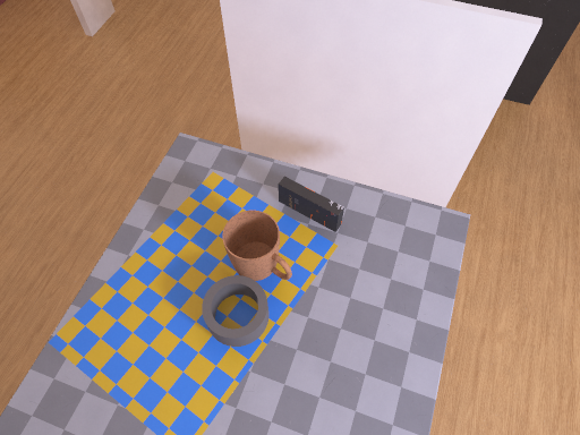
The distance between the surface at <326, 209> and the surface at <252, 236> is 143 mm.
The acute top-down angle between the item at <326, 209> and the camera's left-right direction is 33°.
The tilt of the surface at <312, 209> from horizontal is 89°.
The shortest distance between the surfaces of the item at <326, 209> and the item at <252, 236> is 84 mm.
